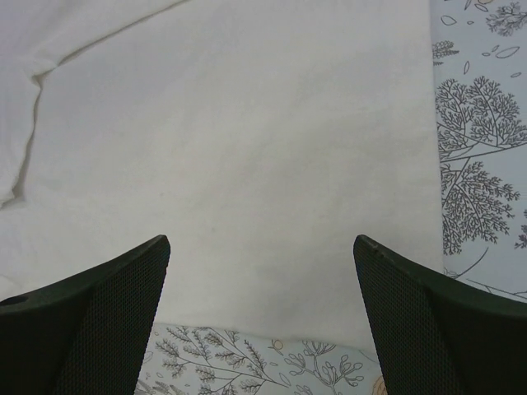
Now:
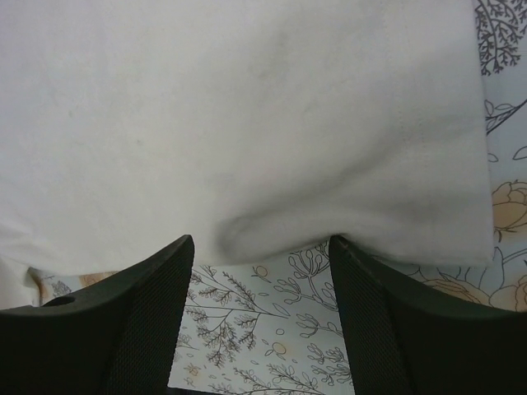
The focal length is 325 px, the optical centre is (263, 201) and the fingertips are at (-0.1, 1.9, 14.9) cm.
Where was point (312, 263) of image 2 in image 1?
[320, 346]
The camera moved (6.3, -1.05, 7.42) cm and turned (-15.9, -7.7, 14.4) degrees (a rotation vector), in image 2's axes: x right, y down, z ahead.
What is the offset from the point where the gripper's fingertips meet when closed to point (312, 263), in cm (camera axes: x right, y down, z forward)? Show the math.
In image 1: (320, 346)
Lens distortion: small
Without the rotation = (320, 346) rotated by (15.9, 7.7, -14.4) degrees = (383, 229)
Disparity in x = 383 - 312 = 71 px
Pixels from centre = 383 - 263 = 120 px
Depth = (focal length · move right - pixels from centre · move ahead) / disparity = (325 · 6.3 - 120 · 7.42) / 71 = (2047.5 - 890.4) / 71 = 1157.1 / 71 = 16.3 cm
Right of the camera = (x - centre x) · depth / focal length = (312 - 263) · 16.3 / 325 = 2.5 cm
Down from the camera = (y - centre y) · depth / focal length = (263 - 201) · 16.3 / 325 = 3.1 cm
From the fingertips = (right, down, depth) - fingertips = (2.5, 3.1, 16.3) - (-0.1, 1.9, 14.9) = (2.6, 1.2, 1.4) cm
Would closing now pinch that exact spot? no
